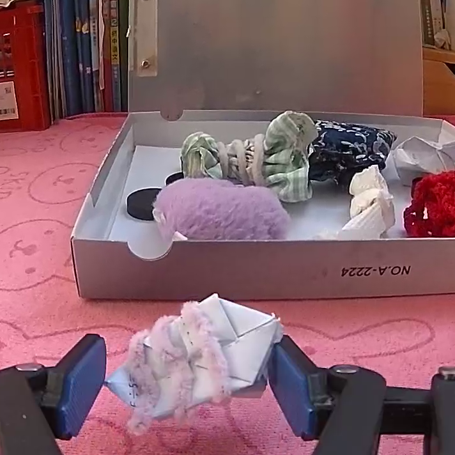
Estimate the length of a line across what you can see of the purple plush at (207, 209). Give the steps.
Real size: about 7.0 cm
Edges: (153, 209), (284, 209)
Size in the image = 284 - 153 = 131 px
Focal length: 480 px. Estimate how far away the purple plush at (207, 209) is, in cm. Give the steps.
Distance = focal length * real size / size in the image = 480 * 7.0 / 131 = 25.6 cm
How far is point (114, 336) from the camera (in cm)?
21.3
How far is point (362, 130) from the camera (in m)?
0.357
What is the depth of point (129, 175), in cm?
36.3
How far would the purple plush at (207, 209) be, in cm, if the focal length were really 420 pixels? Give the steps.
Distance = focal length * real size / size in the image = 420 * 7.0 / 131 = 22.4 cm
